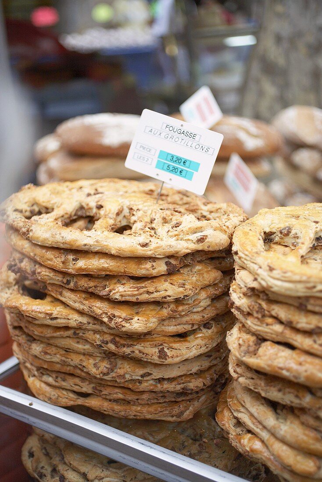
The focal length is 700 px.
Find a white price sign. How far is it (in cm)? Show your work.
Position in the image: (173, 151)
Opposite edges: (134, 138), (212, 165)
Span in pixels = √((212 − 134)² + (165 − 138)²) = 83 px
Actual span ≈ 9.9 cm
Distance = focal length × actual span ÷ span in pixels = 700 × 9.9 ÷ 83 = 83.5 cm
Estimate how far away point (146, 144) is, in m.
0.838
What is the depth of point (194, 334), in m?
0.793
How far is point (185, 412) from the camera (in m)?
0.829
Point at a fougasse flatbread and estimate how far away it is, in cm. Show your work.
Position in the image: (110, 260)
Opposite edges: (8, 241), (231, 266)
Span in pixels = √((231 − 8)² + (266 − 241)²) = 224 px
Actual span ≈ 24.5 cm
Distance = focal length × actual span ÷ span in pixels = 700 × 24.5 ÷ 224 = 76.6 cm
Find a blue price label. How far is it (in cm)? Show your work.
Position in the image: (179, 160)
Opposite edges: (159, 153), (198, 168)
Span in pixels = √((198 − 159)² + (168 − 153)²) = 42 px
Actual span ≈ 5.0 cm
Distance = focal length × actual span ÷ span in pixels = 700 × 5.0 ÷ 42 = 83.3 cm
